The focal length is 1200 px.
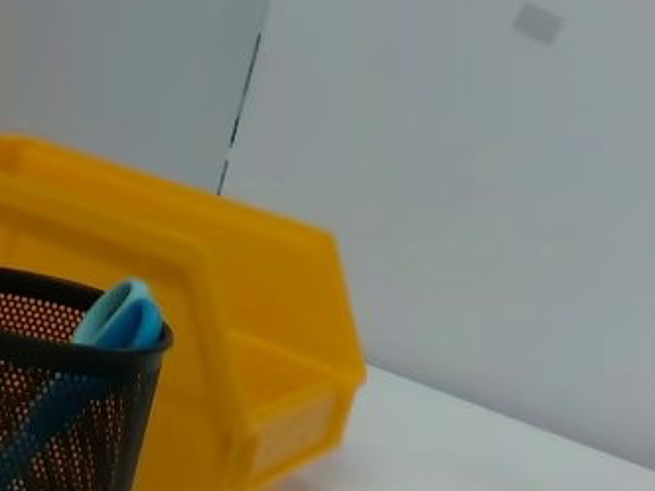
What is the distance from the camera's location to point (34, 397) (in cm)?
32.6

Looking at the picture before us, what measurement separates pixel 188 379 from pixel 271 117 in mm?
470

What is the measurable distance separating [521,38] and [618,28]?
0.205ft

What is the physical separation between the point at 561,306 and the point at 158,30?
331 millimetres

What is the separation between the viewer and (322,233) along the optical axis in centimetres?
56.9

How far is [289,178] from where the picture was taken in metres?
0.898

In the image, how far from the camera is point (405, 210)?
0.873 metres

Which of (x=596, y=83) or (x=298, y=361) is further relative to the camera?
(x=596, y=83)

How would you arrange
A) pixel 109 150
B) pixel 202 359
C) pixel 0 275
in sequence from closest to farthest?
1. pixel 0 275
2. pixel 202 359
3. pixel 109 150

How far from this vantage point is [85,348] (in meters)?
0.325

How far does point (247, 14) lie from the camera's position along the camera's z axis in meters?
0.878

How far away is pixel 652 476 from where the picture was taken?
78.6cm

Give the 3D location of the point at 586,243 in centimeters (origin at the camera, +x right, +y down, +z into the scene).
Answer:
(17.4, -0.2, 83.7)

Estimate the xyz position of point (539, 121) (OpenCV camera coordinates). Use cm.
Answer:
(14.4, -8.6, 84.1)

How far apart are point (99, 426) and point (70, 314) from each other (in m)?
0.070

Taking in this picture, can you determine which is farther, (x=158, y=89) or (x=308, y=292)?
(x=158, y=89)

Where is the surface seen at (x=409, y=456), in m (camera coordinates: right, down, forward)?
(0.045, 0.118, 0.682)

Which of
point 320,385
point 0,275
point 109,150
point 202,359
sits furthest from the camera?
point 109,150

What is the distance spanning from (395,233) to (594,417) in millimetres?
183

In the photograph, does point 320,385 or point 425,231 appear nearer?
point 320,385

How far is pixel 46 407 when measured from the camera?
12.90 inches

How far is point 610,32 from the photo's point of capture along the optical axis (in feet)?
2.706

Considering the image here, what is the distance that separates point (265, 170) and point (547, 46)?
0.725ft
